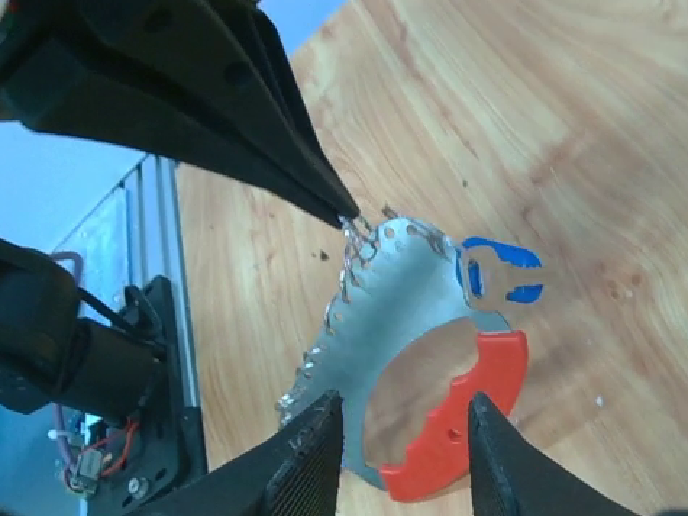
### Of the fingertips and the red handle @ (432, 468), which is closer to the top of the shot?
the fingertips

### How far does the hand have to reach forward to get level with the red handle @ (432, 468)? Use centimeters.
5cm

